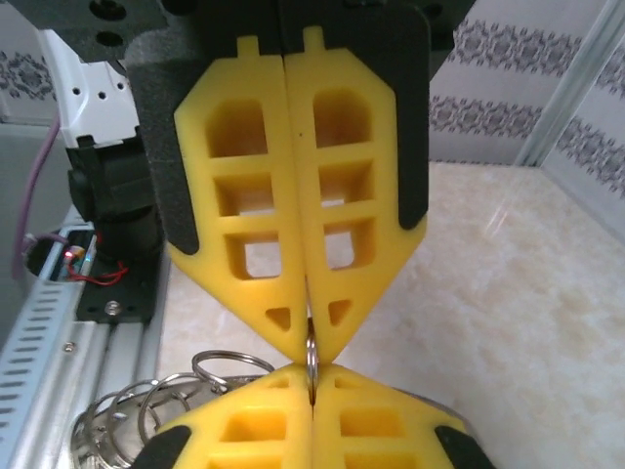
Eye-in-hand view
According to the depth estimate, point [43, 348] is 34 cm from the camera.
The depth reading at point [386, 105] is 7 cm.
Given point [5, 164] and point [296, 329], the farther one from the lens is point [5, 164].
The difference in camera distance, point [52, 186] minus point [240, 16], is 44 cm.
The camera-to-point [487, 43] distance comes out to 67 cm.
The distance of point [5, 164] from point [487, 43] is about 79 cm.
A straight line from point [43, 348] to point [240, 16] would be 38 cm long.
